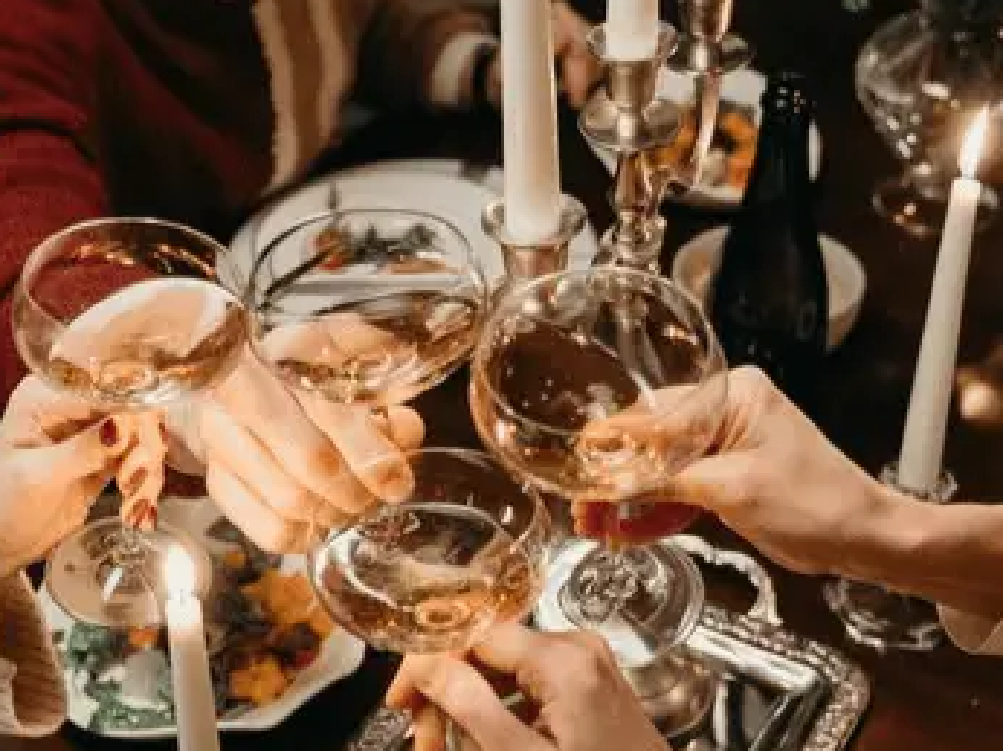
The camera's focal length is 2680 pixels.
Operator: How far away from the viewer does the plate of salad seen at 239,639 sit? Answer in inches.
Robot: ~47.5 inches
